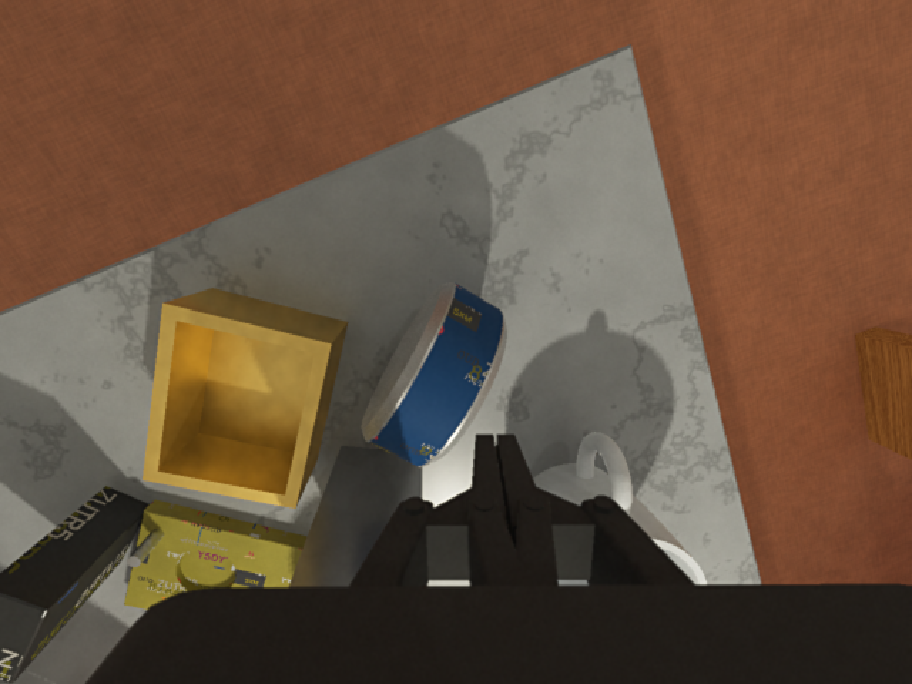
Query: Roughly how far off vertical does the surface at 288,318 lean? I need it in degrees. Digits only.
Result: 0
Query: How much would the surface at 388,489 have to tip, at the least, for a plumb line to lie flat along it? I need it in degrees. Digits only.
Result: 0
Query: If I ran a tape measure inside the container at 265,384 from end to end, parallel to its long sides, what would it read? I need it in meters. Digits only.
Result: 0.077
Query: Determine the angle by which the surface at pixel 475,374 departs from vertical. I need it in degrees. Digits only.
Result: 63
